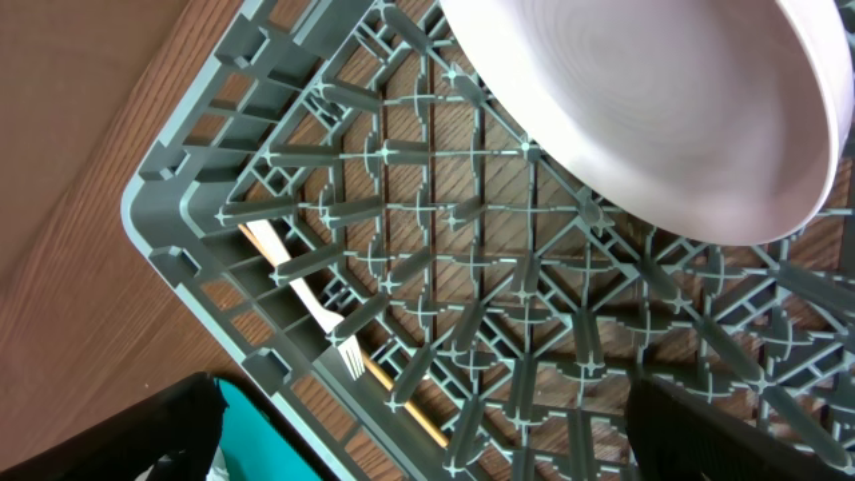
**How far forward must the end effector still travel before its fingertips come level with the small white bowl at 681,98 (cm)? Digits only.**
11.6

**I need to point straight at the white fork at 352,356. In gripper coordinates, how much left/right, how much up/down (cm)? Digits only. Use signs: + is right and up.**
-5.6, -14.6

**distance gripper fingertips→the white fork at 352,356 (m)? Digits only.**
0.246

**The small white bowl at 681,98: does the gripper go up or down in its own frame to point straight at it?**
up

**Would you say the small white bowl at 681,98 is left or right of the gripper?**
right

